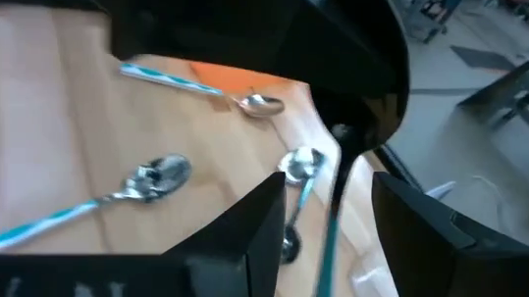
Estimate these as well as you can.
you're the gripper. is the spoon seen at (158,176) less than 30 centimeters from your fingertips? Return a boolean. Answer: true
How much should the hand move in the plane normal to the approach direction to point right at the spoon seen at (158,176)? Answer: 14.7 centimeters left, then 8.4 centimeters down
